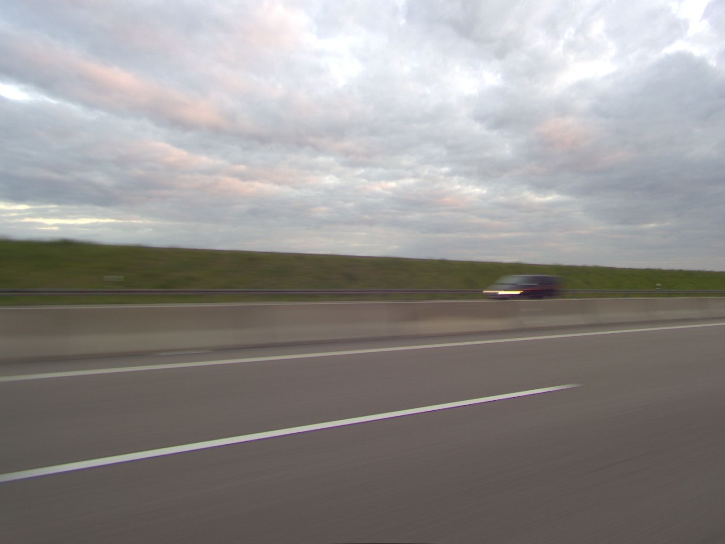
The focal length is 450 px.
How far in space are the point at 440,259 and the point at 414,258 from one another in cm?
267

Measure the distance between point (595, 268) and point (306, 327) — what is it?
171 ft

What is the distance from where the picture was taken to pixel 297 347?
8.99 metres

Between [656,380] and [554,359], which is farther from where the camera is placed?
[554,359]

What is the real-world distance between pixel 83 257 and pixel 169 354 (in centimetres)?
2511

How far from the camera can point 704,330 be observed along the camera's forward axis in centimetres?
1271

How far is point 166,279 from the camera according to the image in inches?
1151

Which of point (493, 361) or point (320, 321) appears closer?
point (493, 361)

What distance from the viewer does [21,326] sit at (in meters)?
7.43

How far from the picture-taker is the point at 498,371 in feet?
22.7

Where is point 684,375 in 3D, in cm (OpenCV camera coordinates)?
(504, 156, 672)

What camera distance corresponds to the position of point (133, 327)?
813cm

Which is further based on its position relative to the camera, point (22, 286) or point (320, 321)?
point (22, 286)

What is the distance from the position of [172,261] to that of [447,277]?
74.3 feet

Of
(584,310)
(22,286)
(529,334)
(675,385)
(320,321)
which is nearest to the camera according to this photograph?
(675,385)

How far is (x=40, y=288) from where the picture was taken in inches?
1019

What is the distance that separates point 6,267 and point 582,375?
102 ft

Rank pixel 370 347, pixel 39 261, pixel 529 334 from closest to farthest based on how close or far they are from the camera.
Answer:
pixel 370 347 < pixel 529 334 < pixel 39 261

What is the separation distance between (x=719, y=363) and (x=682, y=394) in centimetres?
296

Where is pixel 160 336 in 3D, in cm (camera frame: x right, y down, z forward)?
(-366, 112, 830)

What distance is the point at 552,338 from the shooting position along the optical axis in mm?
10620

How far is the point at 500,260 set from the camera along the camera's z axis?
46229 mm

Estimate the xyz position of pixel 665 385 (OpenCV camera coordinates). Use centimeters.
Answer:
(426, 153, 604)
